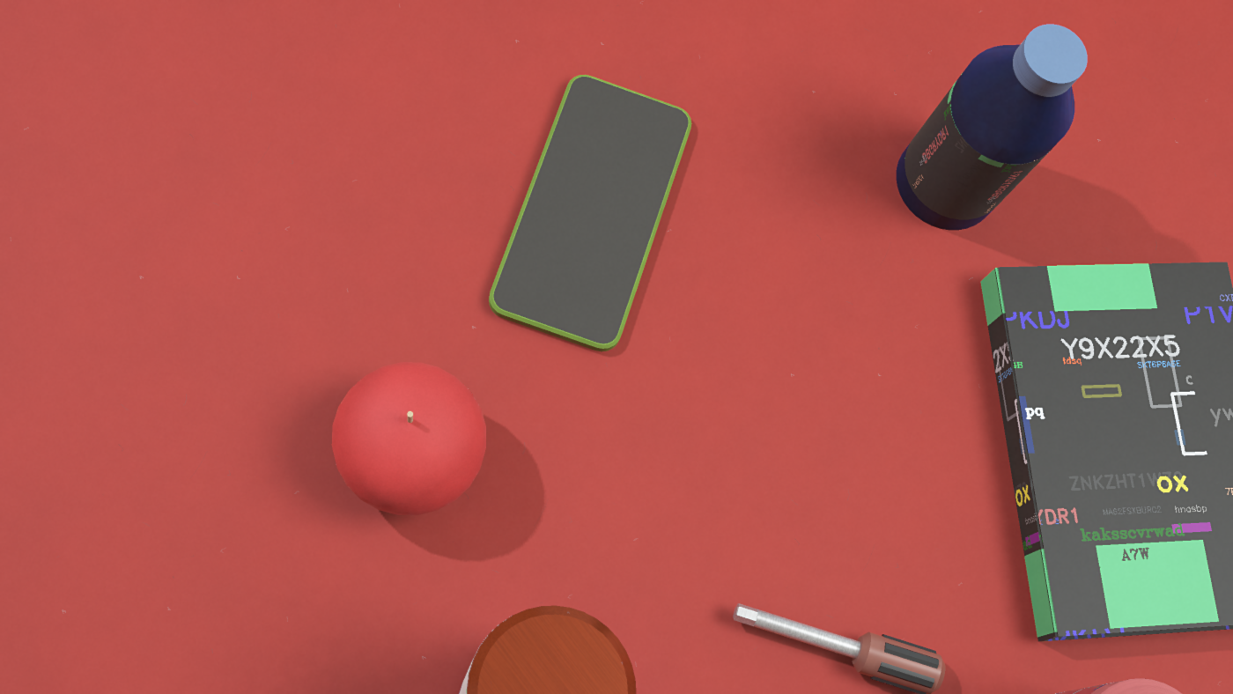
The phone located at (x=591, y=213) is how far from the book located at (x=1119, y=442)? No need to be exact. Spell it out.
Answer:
twenty-nine centimetres
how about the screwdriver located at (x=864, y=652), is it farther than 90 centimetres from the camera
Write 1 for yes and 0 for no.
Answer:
0
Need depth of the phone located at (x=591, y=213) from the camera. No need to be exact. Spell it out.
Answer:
seventy-five centimetres
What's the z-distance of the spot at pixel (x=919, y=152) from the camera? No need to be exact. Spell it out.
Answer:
seventy-five centimetres
